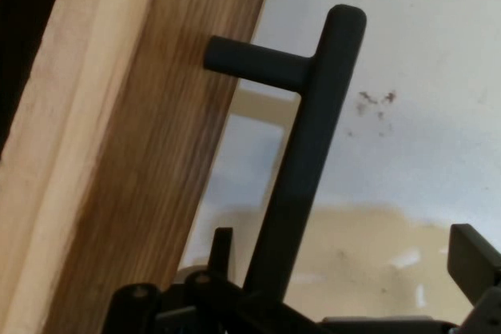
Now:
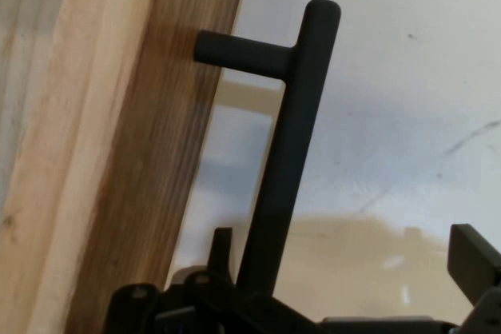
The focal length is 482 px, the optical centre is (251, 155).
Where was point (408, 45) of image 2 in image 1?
out of view
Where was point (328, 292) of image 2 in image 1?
out of view
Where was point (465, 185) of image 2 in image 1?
out of view
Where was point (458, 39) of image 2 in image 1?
out of view
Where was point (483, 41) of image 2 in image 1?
out of view
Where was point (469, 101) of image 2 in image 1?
out of view
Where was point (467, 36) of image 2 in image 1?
out of view
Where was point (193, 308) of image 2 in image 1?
on the gripper
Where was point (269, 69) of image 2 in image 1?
moved
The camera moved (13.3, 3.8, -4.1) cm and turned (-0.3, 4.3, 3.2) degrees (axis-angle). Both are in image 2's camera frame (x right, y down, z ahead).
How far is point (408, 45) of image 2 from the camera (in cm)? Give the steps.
Same point in image 1: out of view, so can't triangulate
Depth by eye: about 25.4 cm
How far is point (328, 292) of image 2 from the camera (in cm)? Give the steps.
Same point in image 1: out of view, so can't triangulate
Depth by eye: about 24.4 cm
